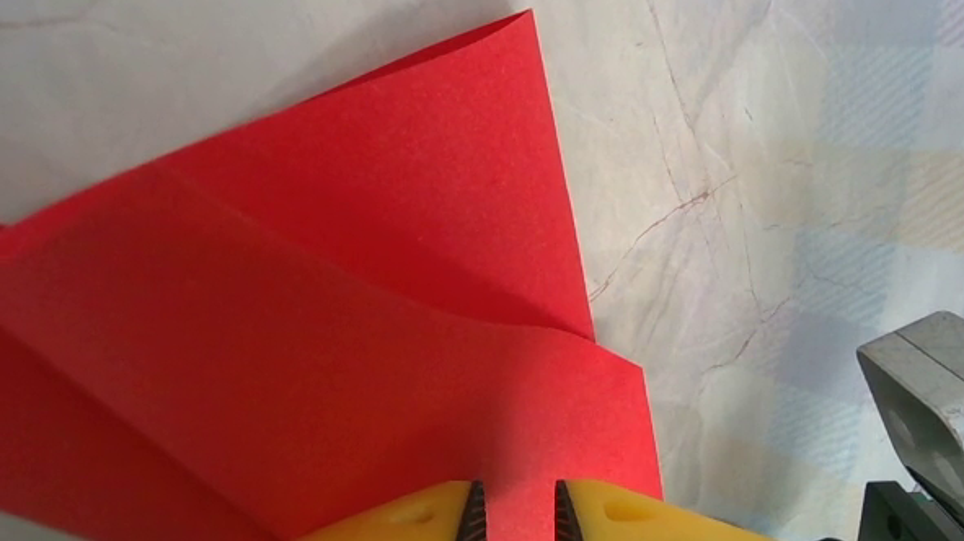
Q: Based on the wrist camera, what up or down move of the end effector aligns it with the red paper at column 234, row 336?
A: 1.5 inches up
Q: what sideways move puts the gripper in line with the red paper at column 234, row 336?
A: 1.1 inches to the left
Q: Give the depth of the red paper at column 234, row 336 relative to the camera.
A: 2.5 inches
